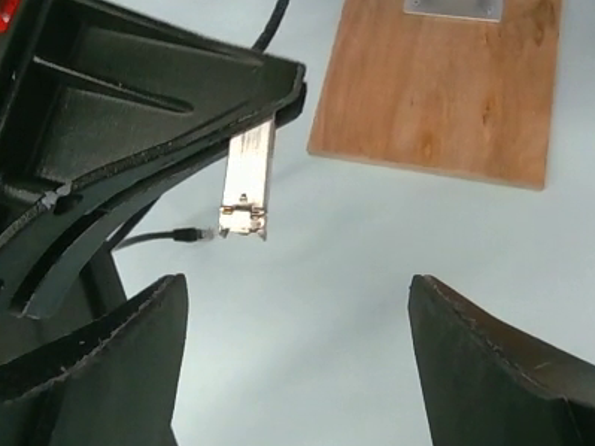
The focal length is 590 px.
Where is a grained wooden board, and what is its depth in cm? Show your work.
Pixel: (458, 88)
Endpoints: (339, 28), (555, 55)
Size in pixels = √((555 − 339)² + (55 − 28)²) = 218 px
Actual size ≈ 20.7 cm
Distance = focal length × actual size / size in pixels = 590 × 20.7 / 218 = 56.0 cm
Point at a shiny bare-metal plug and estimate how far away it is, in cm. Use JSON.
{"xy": [246, 185], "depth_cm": 18.4}
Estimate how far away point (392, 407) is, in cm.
48.2
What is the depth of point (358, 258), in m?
0.52
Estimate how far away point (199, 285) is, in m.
0.54
